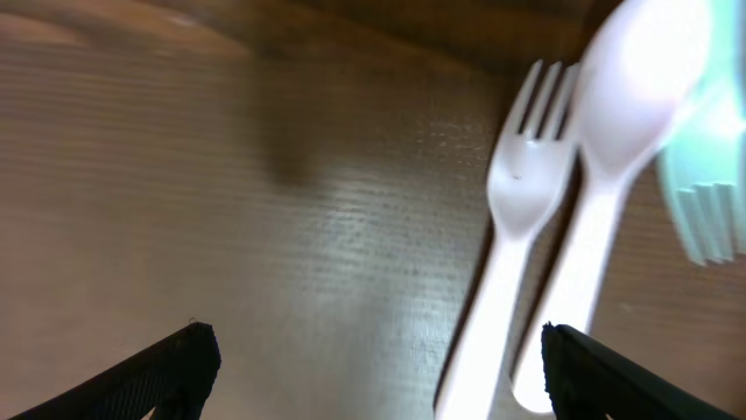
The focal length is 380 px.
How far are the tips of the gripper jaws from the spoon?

0.114 m

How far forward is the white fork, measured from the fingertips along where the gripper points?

0.053 m

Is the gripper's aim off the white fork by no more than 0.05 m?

no

